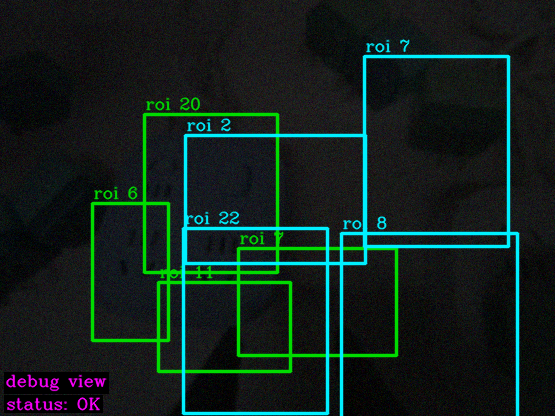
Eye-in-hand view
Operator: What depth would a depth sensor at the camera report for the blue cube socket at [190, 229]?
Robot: 121 millimetres
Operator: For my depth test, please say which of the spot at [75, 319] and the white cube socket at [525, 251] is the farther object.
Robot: the spot at [75, 319]
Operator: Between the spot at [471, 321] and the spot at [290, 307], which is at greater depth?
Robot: the spot at [290, 307]
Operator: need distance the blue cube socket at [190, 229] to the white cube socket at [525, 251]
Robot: 155 millimetres
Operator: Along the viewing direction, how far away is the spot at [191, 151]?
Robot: 136 millimetres
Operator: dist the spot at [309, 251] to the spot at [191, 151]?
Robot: 88 millimetres
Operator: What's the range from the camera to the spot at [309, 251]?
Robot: 139 millimetres
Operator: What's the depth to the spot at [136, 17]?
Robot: 225 millimetres
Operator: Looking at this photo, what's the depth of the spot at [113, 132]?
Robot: 187 millimetres
